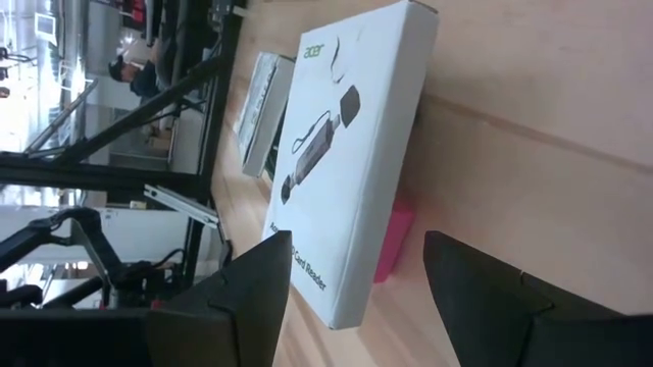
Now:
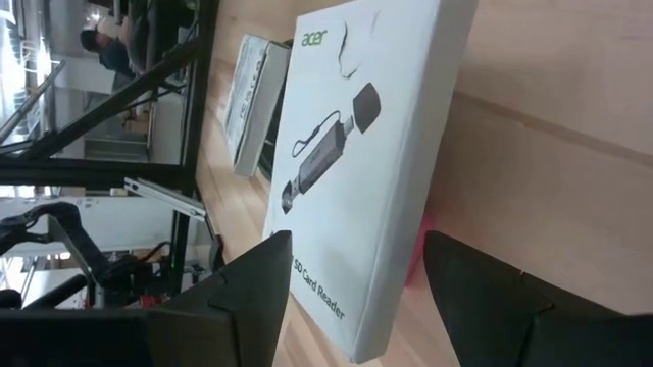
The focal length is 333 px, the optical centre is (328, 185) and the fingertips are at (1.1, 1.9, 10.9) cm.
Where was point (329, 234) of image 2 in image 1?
[318, 222]
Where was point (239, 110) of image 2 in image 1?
[250, 117]
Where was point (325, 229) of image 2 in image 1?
[316, 217]
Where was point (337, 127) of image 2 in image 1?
[327, 125]
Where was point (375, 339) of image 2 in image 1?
[351, 308]
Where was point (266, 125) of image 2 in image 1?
[273, 132]
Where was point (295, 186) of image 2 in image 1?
[292, 178]
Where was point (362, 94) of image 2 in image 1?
[347, 95]
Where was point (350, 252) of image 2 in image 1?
[332, 236]
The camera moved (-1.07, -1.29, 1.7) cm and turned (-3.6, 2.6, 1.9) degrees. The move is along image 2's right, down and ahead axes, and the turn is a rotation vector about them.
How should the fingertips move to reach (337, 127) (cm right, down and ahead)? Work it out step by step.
Match in image 1: (327, 125)
Lens distortion: small
Corrected for the turn = (327, 125) rotated by (3.6, -2.6, -1.9) degrees = (309, 103)
Shift in x = 309 - 337 = -28 px
Pixels from centre = 309 - 328 = -19 px
Depth = (focal length * move right - pixels from centre * move ahead) / shift = (333 * (-1.07) - (-19) * 1.7) / (-28) = (-356.31 - (-32.3)) / (-28) = -324.01 / (-28) = 11.6 cm
Right of the camera = (x - centre x) * depth / focal length = (337 - 328) * 11.6 / 333 = 0.3 cm
Down from the camera = (y - centre y) * depth / focal length = (127 - 185) * 11.6 / 333 = -2.0 cm
From the fingertips = (right, down, depth) - fingertips = (0.3, -2.0, 11.6) - (1.1, 1.9, 10.9) = (-0.8, -3.9, 0.7) cm
Between the fingers? no
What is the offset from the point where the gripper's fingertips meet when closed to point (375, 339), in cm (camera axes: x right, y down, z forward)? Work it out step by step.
Match in image 1: (351, 308)
Lens distortion: small
Corrected for the turn = (351, 308) rotated by (3.6, -2.6, -1.9) degrees = (339, 284)
Shift in y = 284 - 339 = -55 px
Pixels from centre = 284 - 185 = 99 px
Depth = (focal length * move down - pixels from centre * move ahead) / shift = (333 * (-1.29) - 99 * 1.7) / (-55) = (-429.57 - 168.3) / (-55) = -597.87 / (-55) = 10.9 cm
Right of the camera = (x - centre x) * depth / focal length = (375 - 328) * 10.9 / 333 = 1.5 cm
Down from the camera = (y - centre y) * depth / focal length = (339 - 185) * 10.9 / 333 = 5.0 cm
From the fingertips = (right, down, depth) - fingertips = (1.5, 5.0, 10.9) - (1.1, 1.9, 10.9) = (0.4, 3.1, 0.0) cm
Between the fingers? no
